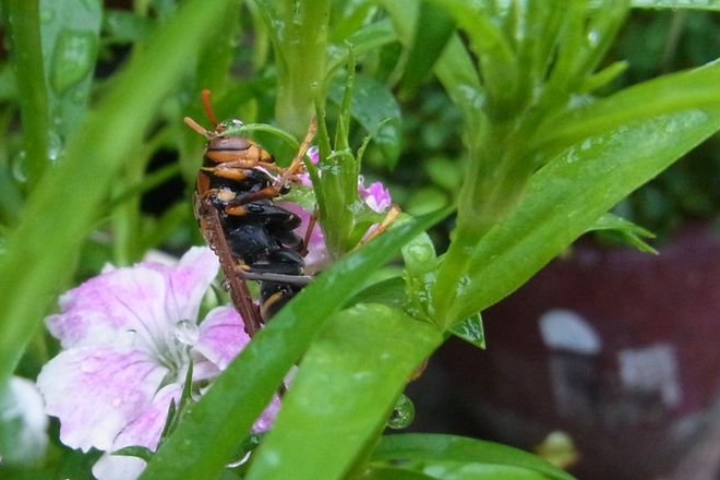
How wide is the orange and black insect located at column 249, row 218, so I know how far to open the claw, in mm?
10 millimetres
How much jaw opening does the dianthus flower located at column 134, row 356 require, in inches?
1.0 inches
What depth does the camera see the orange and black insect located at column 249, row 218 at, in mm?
178 millimetres
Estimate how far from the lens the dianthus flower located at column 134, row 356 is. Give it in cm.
17.8 centimetres
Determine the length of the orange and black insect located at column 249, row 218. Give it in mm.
26 millimetres
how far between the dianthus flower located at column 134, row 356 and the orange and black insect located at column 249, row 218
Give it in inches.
0.8 inches
